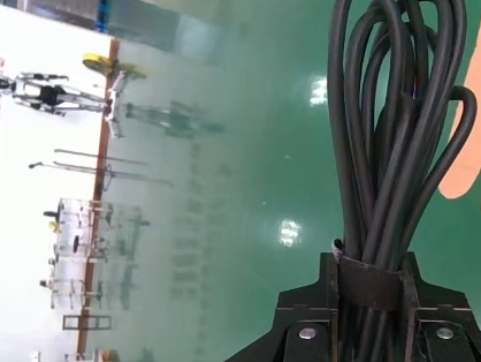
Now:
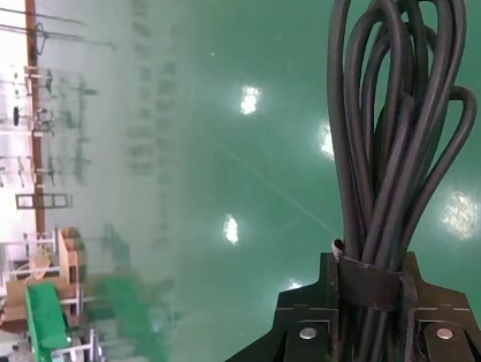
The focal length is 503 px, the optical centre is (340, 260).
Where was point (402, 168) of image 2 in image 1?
on the gripper
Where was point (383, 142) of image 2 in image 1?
on the gripper
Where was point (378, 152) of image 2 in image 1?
on the gripper
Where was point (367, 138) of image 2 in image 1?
on the gripper
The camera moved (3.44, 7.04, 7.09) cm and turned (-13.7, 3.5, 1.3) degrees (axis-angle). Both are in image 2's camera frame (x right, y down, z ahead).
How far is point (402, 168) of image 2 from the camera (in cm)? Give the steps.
Match in image 1: it moves with the camera, so can't triangulate
Estimated depth ≈ 14.3 cm
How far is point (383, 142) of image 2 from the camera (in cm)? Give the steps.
Match in image 1: it moves with the camera, so can't triangulate
Estimated depth ≈ 14.6 cm
